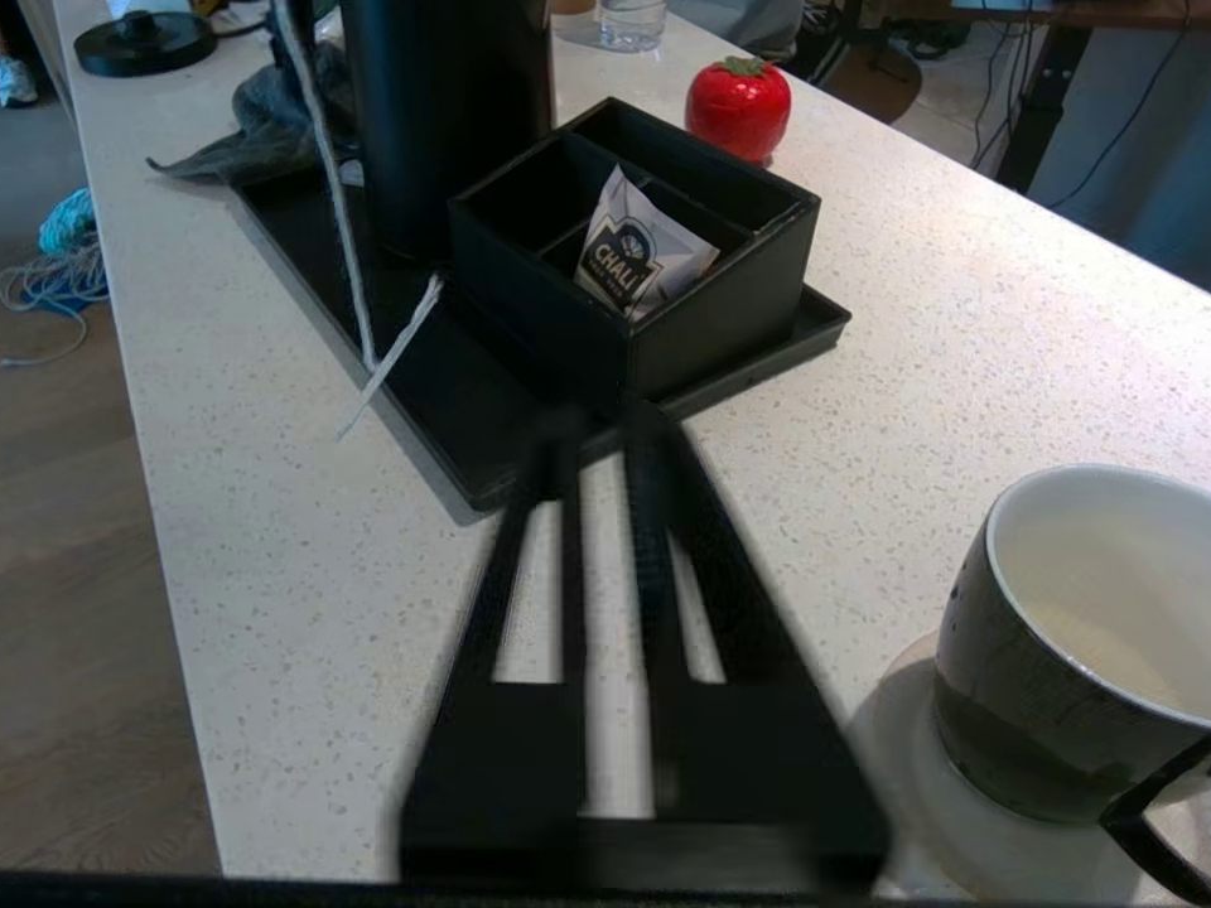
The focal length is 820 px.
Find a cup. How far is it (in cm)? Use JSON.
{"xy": [1138, 663], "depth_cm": 27.3}
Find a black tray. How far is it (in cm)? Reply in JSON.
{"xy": [471, 392], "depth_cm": 43.2}
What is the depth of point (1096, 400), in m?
0.42
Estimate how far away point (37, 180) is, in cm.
245.3
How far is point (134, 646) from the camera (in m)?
1.30
